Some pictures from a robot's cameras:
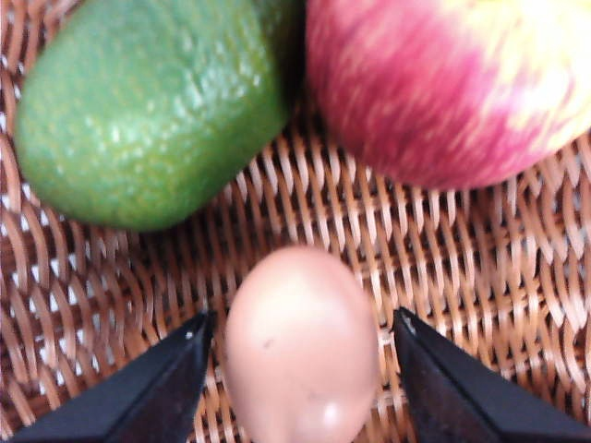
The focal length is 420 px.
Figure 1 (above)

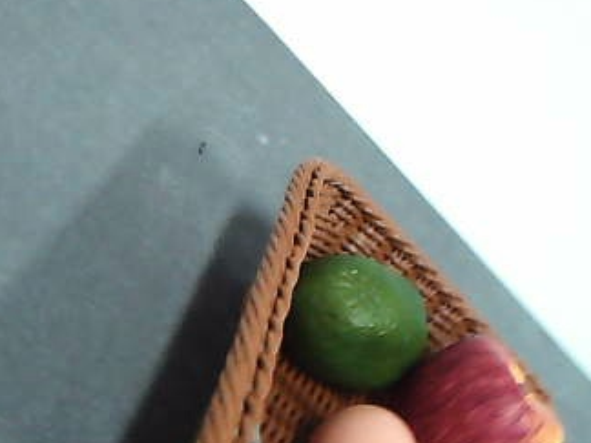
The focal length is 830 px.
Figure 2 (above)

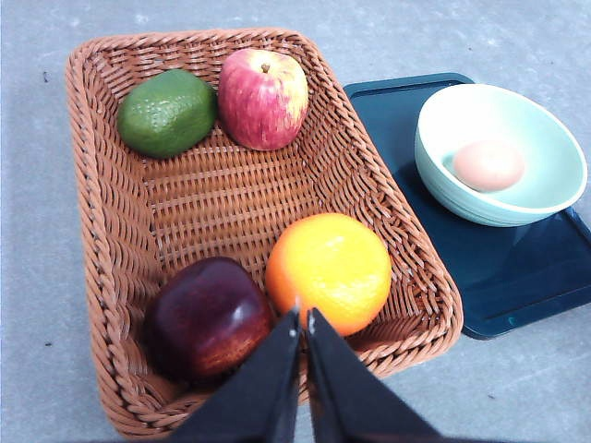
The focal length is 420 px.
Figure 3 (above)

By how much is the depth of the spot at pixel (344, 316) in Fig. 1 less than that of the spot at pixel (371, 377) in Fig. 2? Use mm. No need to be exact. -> 261 millimeters
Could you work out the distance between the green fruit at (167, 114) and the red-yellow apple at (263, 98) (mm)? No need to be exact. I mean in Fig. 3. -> 69 millimeters
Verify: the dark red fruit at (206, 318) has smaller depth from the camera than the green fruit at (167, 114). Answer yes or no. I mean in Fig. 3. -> yes
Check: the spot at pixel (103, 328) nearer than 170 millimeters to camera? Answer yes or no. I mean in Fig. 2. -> no
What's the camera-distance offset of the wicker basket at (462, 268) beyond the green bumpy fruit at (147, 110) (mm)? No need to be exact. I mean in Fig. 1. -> 54 millimeters
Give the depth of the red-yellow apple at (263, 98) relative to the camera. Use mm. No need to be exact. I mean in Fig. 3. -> 304 millimeters
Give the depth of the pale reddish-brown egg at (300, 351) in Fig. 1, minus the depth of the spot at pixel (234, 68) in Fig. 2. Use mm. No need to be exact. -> -498 millimeters
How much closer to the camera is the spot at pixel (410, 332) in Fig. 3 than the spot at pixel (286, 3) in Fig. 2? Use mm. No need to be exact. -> 471 millimeters
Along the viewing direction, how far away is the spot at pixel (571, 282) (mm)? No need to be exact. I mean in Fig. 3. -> 343 millimeters
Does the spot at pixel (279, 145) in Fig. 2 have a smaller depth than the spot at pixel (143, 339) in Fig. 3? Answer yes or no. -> no
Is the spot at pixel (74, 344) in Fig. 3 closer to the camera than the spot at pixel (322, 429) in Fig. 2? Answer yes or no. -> yes
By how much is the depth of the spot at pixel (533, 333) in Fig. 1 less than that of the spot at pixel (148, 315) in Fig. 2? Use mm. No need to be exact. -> 194 millimeters
